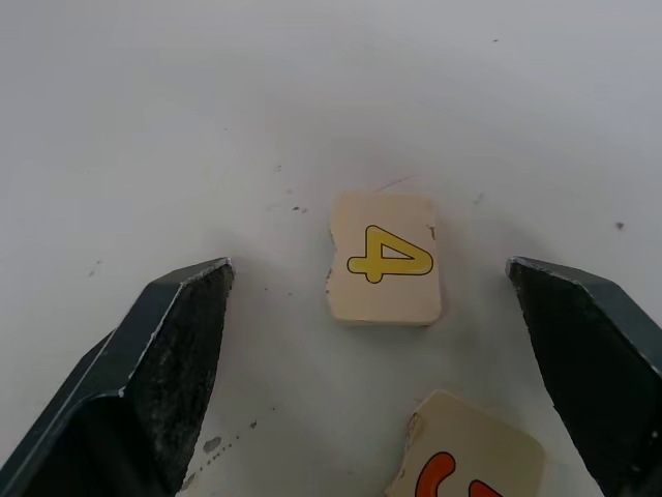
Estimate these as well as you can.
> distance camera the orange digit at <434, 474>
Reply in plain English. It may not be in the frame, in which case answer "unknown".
The z-distance from the camera to the orange digit at <434, 474> is 8.1cm.
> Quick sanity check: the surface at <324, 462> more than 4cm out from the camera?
Yes.
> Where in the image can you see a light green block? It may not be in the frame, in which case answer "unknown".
unknown
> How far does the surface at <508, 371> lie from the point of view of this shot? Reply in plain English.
The picture puts the surface at <508, 371> at a depth of 9.2cm.
